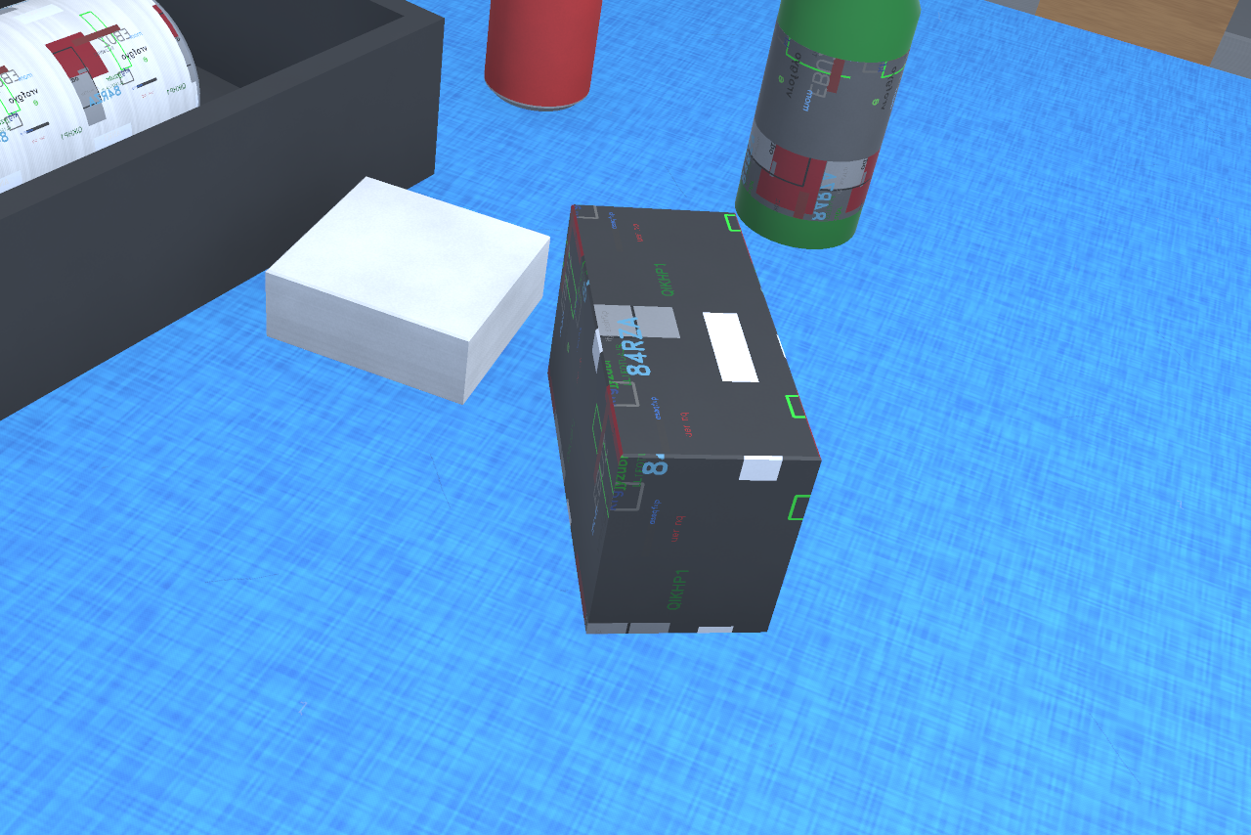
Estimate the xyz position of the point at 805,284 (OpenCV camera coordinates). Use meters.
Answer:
(0.078, -0.058, 0.611)

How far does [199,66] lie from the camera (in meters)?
0.670

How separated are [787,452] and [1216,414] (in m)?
0.266

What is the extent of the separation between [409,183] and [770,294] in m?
0.166

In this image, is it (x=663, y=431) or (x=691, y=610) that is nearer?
(x=663, y=431)

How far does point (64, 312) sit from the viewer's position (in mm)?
479

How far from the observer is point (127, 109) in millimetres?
548

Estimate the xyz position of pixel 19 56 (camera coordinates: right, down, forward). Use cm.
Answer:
(-22.2, -13.2, 51.7)

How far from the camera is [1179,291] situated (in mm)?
652

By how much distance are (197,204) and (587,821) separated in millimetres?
266

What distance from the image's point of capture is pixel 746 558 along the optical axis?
429mm

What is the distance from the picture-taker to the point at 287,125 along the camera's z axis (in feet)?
1.749

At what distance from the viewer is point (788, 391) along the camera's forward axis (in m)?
0.427

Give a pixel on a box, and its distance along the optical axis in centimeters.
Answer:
(408, 288), 51.5 centimeters

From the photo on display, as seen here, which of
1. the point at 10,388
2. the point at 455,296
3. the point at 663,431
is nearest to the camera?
the point at 663,431

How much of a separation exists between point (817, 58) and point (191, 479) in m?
0.298

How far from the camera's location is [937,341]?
0.593m

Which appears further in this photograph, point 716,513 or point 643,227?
point 643,227
